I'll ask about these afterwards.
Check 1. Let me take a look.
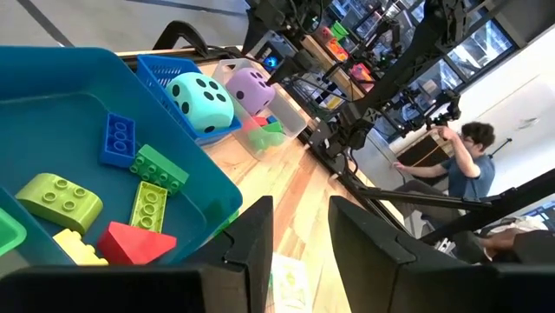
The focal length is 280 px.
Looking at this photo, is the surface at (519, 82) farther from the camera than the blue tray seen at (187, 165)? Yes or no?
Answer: Yes
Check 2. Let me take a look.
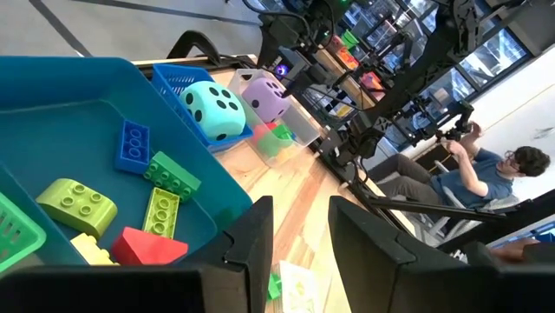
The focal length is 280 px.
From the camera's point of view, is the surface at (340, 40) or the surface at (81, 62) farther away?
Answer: The surface at (340, 40)
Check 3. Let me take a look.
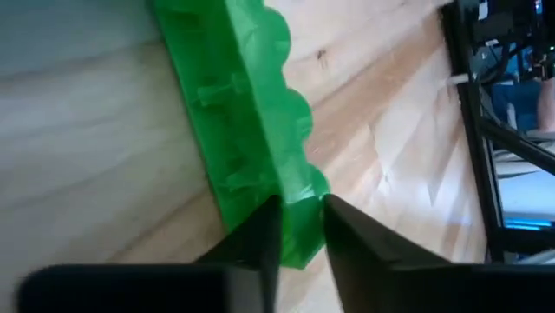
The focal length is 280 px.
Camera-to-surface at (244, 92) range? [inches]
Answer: 3.5 inches
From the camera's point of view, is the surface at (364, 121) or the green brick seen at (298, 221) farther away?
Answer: The surface at (364, 121)
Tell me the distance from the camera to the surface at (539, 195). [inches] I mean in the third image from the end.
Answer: 23.8 inches
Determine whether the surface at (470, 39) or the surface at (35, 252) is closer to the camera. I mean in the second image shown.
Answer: The surface at (35, 252)
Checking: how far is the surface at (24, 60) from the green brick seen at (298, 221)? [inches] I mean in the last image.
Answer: 3.5 inches
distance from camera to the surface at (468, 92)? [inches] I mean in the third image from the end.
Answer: 148.4 inches
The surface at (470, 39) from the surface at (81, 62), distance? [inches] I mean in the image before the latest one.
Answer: 24.3 inches
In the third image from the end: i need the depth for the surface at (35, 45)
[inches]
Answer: 54.6 inches
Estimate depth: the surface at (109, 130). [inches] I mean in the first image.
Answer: 13.1 inches
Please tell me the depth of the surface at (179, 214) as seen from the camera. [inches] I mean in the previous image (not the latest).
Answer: 13.6 inches
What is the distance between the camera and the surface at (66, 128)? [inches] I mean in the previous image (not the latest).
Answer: 12.3 inches
